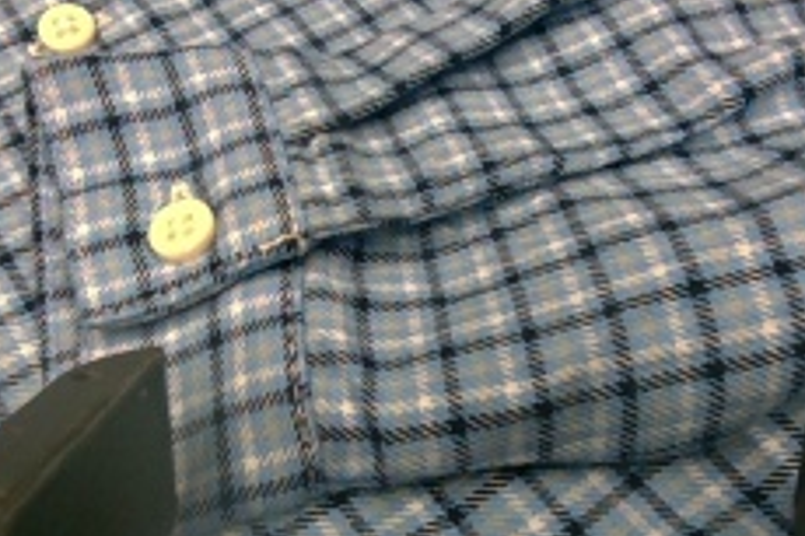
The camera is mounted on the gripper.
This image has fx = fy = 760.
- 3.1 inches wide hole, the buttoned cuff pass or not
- Yep
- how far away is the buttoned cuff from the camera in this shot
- Approx. 4.4 inches
